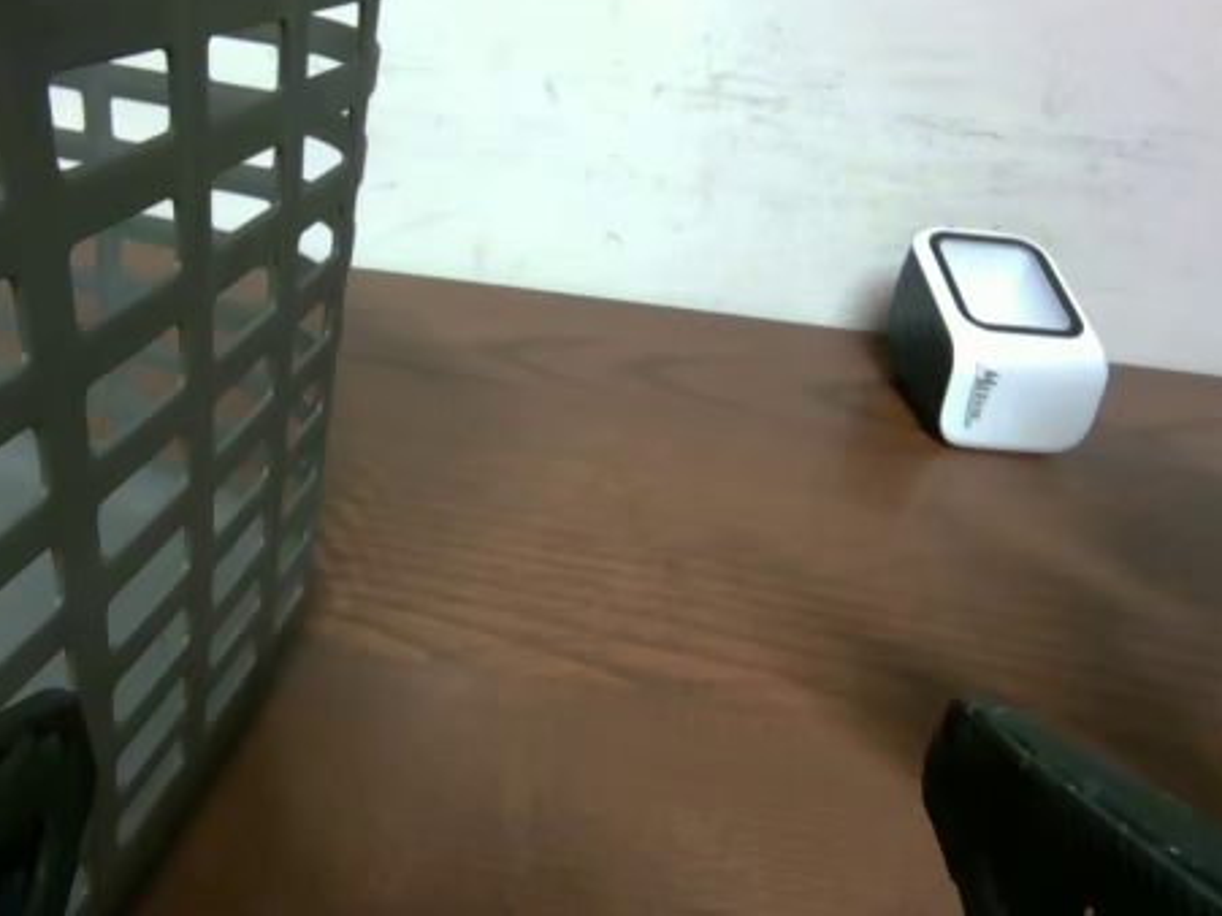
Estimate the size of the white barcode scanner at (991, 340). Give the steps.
Actual size ≈ 11.9 cm
Edges: (886, 332), (1102, 350)
Size in the image = sqrt((1102 - 886)^2 + (350 - 332)^2) = 217 px
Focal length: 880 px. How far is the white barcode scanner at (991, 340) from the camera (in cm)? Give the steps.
Depth = focal length * actual size / size in the image = 880 * 11.9 / 217 = 48.3 cm
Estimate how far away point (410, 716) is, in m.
0.299
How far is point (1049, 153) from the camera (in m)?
0.539
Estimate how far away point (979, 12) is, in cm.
50.4
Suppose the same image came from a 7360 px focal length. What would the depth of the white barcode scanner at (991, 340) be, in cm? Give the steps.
Depth = focal length * actual size / size in the image = 7360 * 11.9 / 217 = 403.6 cm
